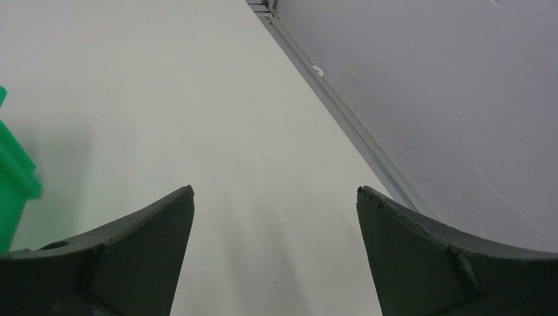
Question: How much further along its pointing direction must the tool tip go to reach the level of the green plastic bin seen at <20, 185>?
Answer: About 1.1 in.

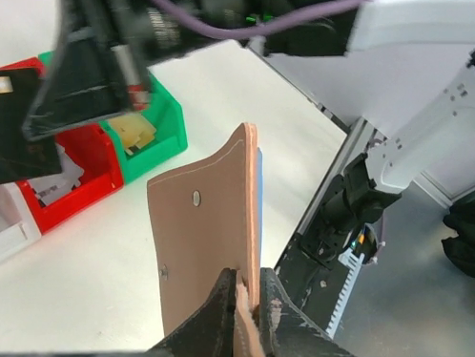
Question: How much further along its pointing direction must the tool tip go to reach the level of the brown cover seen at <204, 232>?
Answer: About 0.9 in.

